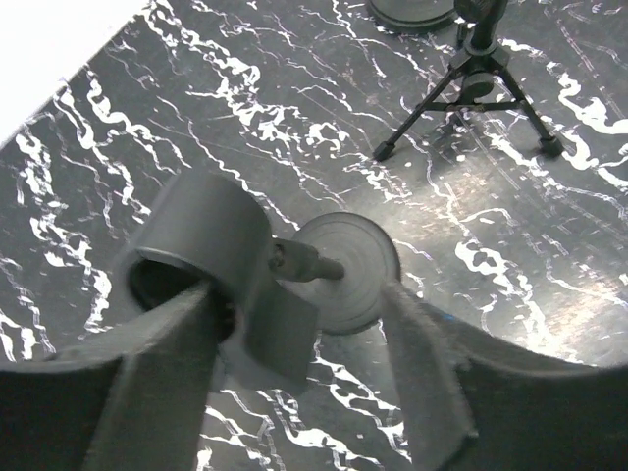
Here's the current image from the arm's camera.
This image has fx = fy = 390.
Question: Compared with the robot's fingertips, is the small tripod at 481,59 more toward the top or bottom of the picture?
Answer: top

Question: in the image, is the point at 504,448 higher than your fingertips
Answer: no

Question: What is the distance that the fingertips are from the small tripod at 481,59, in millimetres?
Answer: approx. 241 mm

